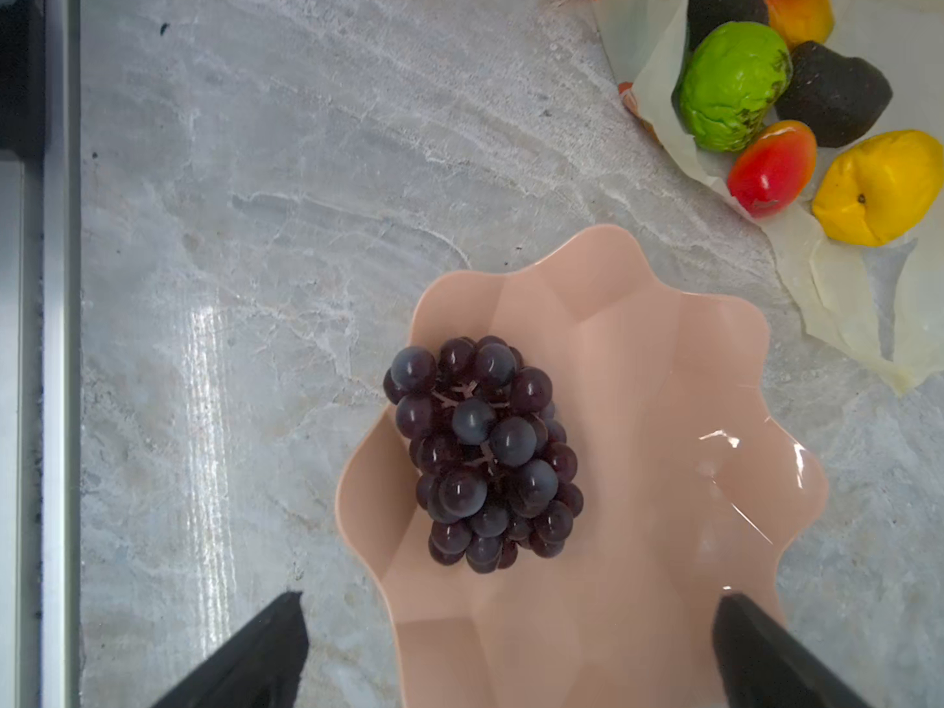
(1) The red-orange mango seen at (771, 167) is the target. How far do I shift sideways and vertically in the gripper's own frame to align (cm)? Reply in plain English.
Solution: The alignment correction needed for the red-orange mango seen at (771, 167) in gripper coordinates is 17 cm to the right and 7 cm up.
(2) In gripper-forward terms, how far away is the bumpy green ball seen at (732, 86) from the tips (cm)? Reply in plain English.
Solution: Moving straight along its axis, the tool tip reaches the level of the bumpy green ball seen at (732, 86) after 27 cm.
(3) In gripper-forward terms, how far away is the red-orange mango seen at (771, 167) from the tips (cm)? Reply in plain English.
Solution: Moving straight along its axis, the tool tip reaches the level of the red-orange mango seen at (771, 167) after 27 cm.
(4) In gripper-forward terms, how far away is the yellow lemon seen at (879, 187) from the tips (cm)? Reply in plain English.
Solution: Moving straight along its axis, the tool tip reaches the level of the yellow lemon seen at (879, 187) after 27 cm.
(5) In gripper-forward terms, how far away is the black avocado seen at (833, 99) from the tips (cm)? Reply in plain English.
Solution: Moving straight along its axis, the tool tip reaches the level of the black avocado seen at (833, 99) after 32 cm.
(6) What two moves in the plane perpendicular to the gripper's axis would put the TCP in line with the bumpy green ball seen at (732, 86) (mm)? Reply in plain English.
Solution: The in-plane displacement from the gripper axis to the bumpy green ball seen at (732, 86) amounts to 139 mm to the right and 116 mm up.
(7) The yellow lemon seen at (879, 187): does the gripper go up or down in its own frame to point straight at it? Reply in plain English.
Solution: In the gripper frame, pointing straight at the yellow lemon seen at (879, 187) requires the gripper to move up.
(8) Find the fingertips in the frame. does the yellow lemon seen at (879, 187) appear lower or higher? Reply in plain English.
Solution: The yellow lemon seen at (879, 187) is higher in the frame.
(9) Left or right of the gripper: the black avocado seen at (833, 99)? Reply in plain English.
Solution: Horizontally, the black avocado seen at (833, 99) is offset from the gripper to the right.
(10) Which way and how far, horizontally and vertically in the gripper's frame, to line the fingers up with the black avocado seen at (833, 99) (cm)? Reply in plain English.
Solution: The in-plane displacement from the gripper axis to the black avocado seen at (833, 99) amounts to 23 cm to the right and 11 cm up.
